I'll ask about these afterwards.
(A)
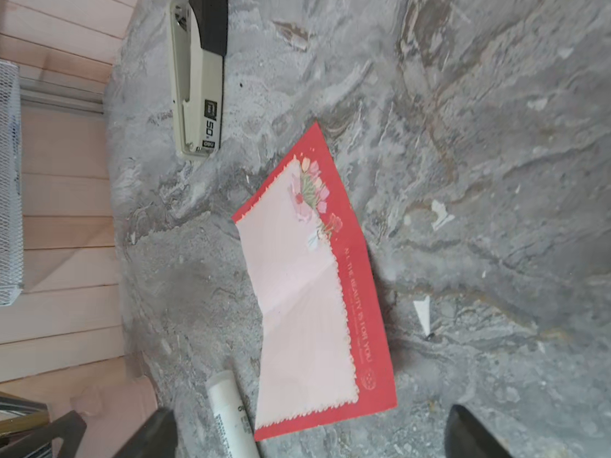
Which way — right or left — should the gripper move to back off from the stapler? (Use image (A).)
Right
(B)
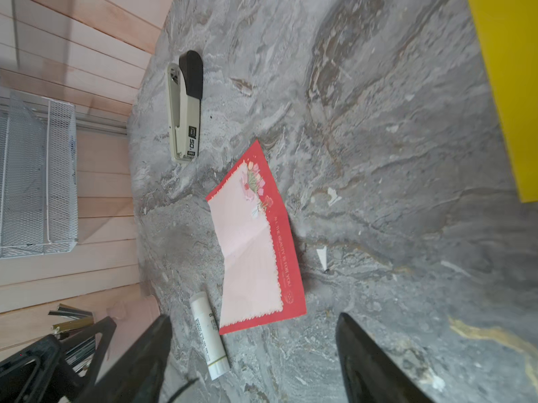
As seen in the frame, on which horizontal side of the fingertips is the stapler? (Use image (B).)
Left
